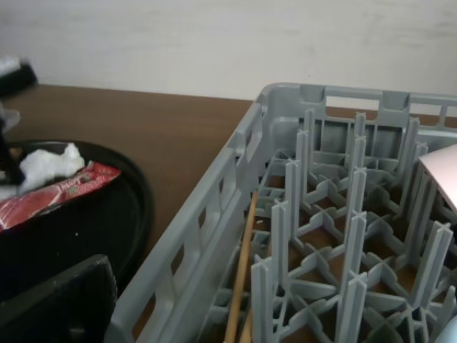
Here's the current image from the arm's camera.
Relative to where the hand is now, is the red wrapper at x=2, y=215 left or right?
Easy: left.
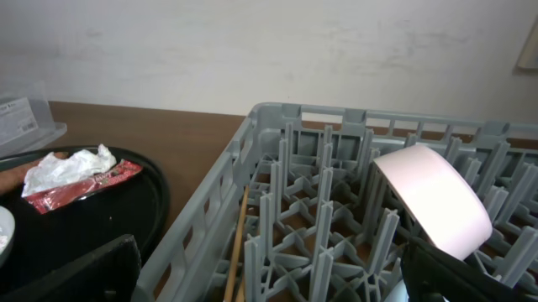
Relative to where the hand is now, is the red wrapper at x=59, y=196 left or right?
Easy: left.
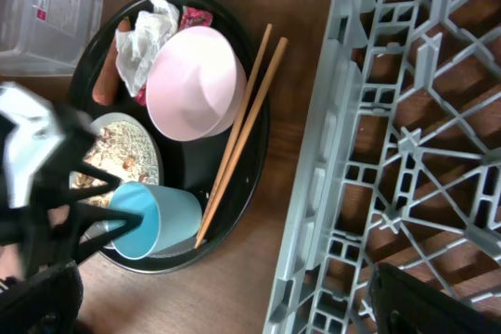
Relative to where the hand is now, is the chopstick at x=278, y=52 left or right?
Easy: right.
